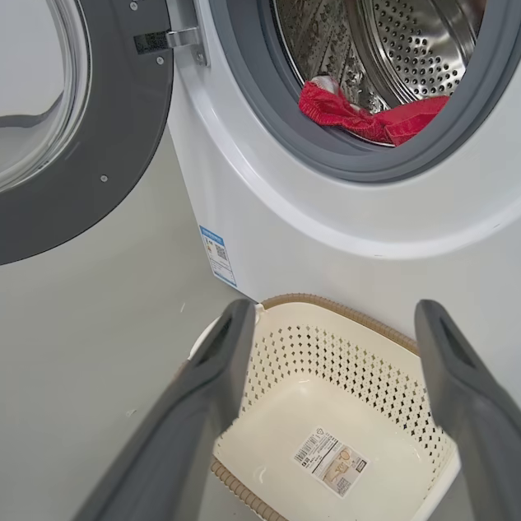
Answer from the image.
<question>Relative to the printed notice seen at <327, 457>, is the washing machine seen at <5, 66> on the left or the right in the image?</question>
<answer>left</answer>
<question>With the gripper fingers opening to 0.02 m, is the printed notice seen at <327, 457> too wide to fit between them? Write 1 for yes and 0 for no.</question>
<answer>1</answer>
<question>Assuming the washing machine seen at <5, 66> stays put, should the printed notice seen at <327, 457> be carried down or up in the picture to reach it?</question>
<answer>up</answer>
